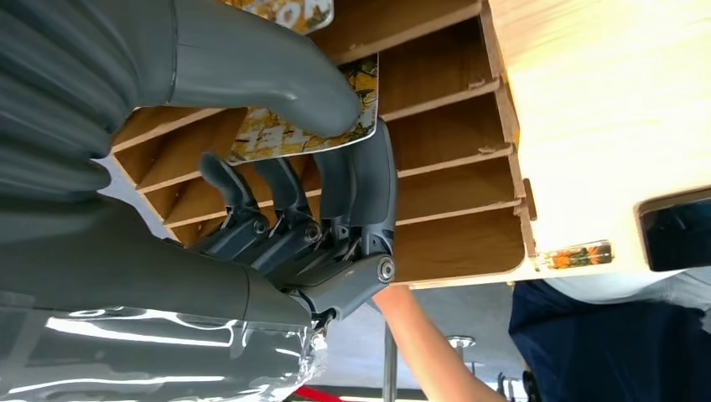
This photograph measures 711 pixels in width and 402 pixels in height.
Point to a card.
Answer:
[288,129]

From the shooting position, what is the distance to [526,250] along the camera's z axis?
0.144 metres

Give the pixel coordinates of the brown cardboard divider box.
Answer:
(444, 193)
